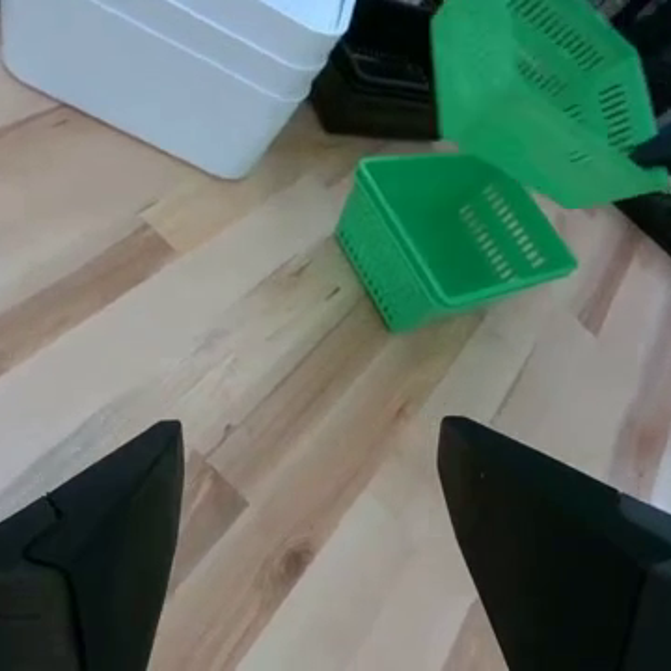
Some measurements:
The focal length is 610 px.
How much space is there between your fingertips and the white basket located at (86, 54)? 0.332 m
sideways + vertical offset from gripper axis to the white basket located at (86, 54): 0.112 m to the left, 0.094 m up
